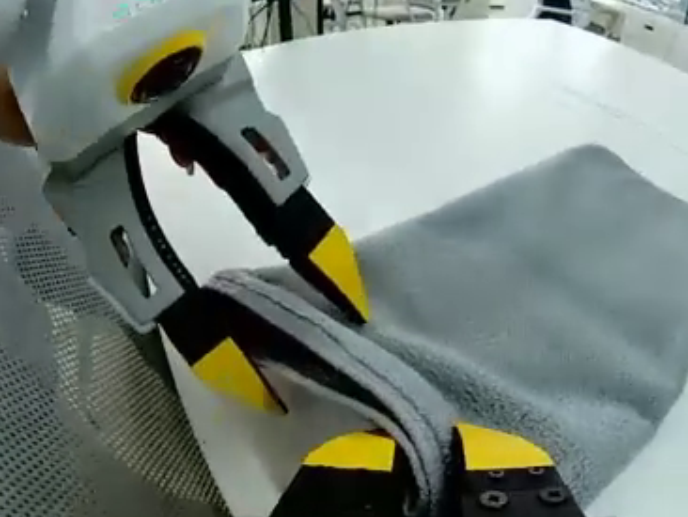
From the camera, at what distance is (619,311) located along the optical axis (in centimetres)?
18.7

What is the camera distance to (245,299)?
16.8 cm

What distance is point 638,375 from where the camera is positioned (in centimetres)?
15.4

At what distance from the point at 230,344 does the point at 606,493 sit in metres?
0.180

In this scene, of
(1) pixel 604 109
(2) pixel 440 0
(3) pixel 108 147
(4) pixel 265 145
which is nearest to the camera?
(3) pixel 108 147

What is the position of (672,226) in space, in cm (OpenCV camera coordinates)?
(25.0, -2.4, 22.9)

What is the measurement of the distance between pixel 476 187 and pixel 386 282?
13.4 centimetres

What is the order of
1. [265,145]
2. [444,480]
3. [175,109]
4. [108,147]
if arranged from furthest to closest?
[265,145] > [175,109] > [108,147] > [444,480]

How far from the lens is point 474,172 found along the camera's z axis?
31.9 cm

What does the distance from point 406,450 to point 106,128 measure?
0.122 metres

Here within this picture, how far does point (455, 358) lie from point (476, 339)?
0.019 meters

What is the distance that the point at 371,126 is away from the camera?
0.390 m

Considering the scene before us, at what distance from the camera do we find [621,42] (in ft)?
6.640

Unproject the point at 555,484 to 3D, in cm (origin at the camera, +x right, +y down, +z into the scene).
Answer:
(4.4, 5.1, 6.8)

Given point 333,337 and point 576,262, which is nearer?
point 333,337

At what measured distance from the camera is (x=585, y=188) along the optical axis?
0.880 feet

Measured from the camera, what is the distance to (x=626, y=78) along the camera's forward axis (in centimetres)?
55.3

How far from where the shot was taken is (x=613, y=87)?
49.9 cm

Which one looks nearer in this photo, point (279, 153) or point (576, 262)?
point (279, 153)

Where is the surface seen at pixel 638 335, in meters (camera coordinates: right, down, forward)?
(0.160, 0.045, 0.172)

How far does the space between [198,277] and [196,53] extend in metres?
0.187

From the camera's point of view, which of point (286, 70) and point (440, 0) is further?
point (440, 0)

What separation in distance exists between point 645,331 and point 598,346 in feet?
0.121
